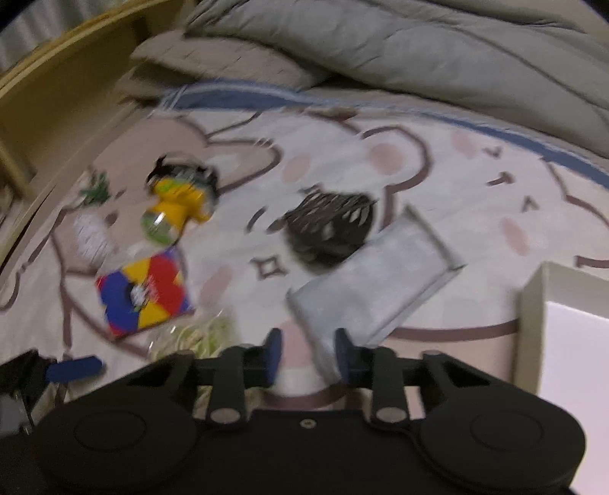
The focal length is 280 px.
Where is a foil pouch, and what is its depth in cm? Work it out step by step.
Pixel: (373, 289)
Endpoints: (342, 263), (398, 325)
Size in the image = sqrt((398 - 342)^2 + (325 - 263)^2) = 84 px
Real size ≈ 6.4 cm
Depth = focal length * real size / size in the image = 280 * 6.4 / 84 = 21.3 cm
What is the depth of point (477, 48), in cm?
34.4
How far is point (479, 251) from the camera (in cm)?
23.1
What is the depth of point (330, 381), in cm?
18.8
